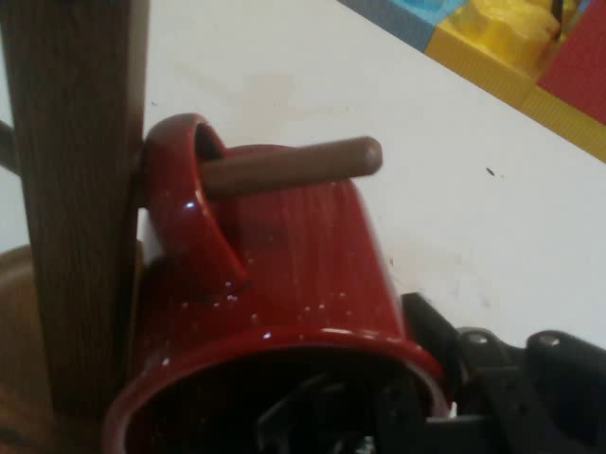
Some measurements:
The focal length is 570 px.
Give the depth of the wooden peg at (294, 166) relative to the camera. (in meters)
0.137 meters
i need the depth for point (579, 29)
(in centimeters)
67.5 centimeters
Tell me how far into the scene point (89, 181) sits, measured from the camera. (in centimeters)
13.6 centimeters
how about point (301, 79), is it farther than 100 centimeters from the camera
No
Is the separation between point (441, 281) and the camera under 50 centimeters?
Yes
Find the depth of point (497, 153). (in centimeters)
44.8 centimeters
